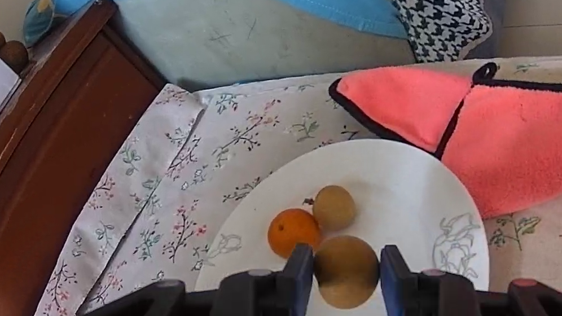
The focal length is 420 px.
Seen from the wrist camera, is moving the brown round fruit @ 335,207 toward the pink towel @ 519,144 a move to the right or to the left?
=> right
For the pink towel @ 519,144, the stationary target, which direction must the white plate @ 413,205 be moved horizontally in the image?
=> right
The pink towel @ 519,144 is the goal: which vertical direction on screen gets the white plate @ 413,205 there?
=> up
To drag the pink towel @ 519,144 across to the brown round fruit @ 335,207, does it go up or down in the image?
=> down
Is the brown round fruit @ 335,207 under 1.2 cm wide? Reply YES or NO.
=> NO
